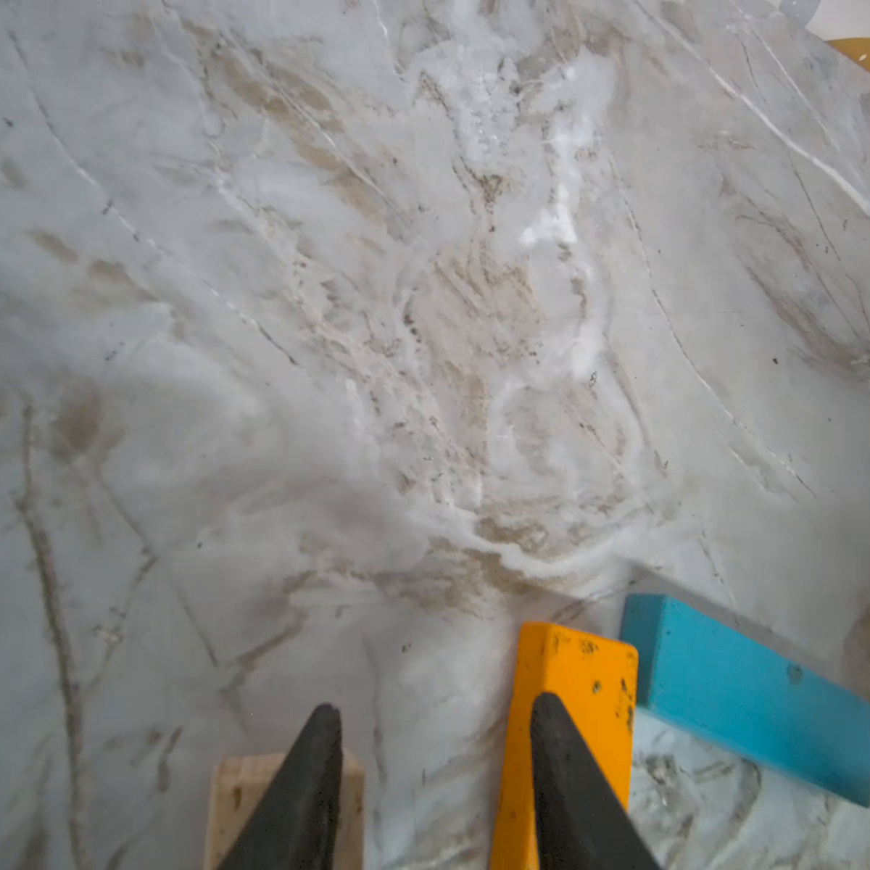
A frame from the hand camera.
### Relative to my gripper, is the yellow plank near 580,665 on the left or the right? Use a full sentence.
To grasp the yellow plank near 580,665, the jaws have to slide right.

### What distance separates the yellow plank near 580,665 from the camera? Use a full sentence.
The distance between the lens and the yellow plank near 580,665 is 12.1 cm.

